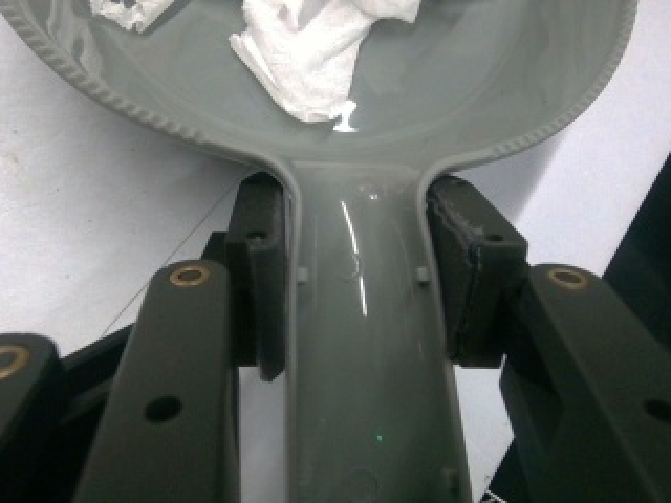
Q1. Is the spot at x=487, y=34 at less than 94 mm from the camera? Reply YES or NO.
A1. NO

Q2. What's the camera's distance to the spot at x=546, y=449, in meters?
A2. Its depth is about 0.068 m.

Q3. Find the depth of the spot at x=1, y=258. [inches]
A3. Around 4.4 in.

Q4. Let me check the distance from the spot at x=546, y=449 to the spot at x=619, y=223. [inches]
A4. The distance is about 4.3 in.

